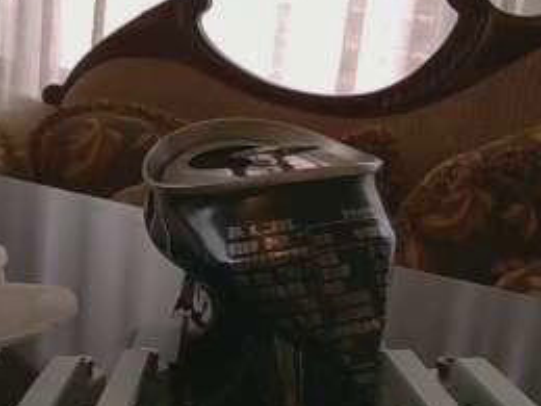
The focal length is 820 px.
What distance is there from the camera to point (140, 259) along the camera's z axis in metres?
0.378

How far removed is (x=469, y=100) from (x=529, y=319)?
1236 mm

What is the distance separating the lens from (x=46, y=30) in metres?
2.444

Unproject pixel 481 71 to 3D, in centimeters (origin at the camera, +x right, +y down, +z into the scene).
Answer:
(39.8, -25.0, 155.8)

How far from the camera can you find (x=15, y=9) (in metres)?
2.473

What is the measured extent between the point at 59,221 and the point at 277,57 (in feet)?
6.223

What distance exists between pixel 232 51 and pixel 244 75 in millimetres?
618

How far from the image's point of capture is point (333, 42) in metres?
2.206

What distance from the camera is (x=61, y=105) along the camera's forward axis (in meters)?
1.778

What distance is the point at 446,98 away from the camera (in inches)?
62.19

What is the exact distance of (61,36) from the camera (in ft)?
7.996

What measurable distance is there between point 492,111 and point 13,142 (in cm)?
90.6

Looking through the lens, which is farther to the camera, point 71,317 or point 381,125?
point 381,125

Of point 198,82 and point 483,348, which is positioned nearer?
point 483,348

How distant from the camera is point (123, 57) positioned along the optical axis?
1747 millimetres

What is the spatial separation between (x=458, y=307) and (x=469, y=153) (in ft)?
3.416

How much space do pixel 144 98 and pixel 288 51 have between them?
2.141 feet

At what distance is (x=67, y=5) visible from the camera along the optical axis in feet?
7.907

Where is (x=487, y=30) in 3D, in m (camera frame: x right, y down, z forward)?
(0.408, -0.327, 1.548)

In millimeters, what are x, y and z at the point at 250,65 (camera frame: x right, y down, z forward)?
(-57, -385, 2261)
